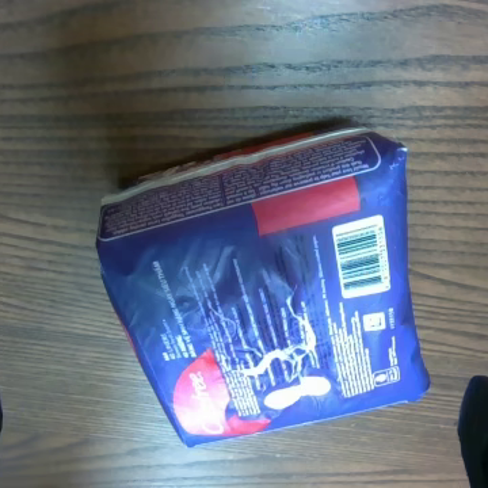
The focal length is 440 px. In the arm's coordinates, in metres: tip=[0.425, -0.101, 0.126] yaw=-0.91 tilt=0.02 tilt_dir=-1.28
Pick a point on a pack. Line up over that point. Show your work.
Pack: pixel (251, 241)
Spot straight below the gripper: (214, 247)
Offset right in the picture: about 0.013 m
Offset up in the picture: about 0.002 m
Picture right, in the arm's axes = (cos(yaw), sin(yaw)) = (cos(-0.91), sin(-0.91)) = (0.614, -0.790)
Picture up, in the arm's axes = (-sin(yaw), cos(yaw)) = (0.790, 0.614)
Move = offset right * picture right + offset up * picture up = 0.013 * (0.614, -0.790) + 0.002 * (0.790, 0.614) = (0.010, -0.009) m
New position = tip + move = (0.425, -0.101) + (0.010, -0.009) = (0.435, -0.110) m
Distance to move = sqrt(0.010^2 + (-0.009)^2) = 0.013 m
Lined up before moving (within 0.02 m)? 0.013 < 0.02, so yes
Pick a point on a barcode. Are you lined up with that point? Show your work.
Barcode: pixel (359, 236)
Spot straight below the gripper: (214, 247)
Offset right in the picture: about 0.053 m
Offset up in the picture: about 0.004 m
Picture right, in the arm's axes = (cos(yaw), sin(yaw)) = (cos(-0.91), sin(-0.91)) = (0.614, -0.790)
Picture up, in the arm's axes = (-sin(yaw), cos(yaw)) = (0.790, 0.614)
Move = offset right * picture right + offset up * picture up = 0.053 * (0.614, -0.790) + 0.004 * (0.790, 0.614) = (0.036, -0.039) m
New position = tip + move = (0.425, -0.101) + (0.036, -0.039) = (0.461, -0.140) m
Distance to move = sqrt(0.036^2 + (-0.039)^2) = 0.053 m
Lined up (within 0.02 m)? 0.053 >= 0.02, so no
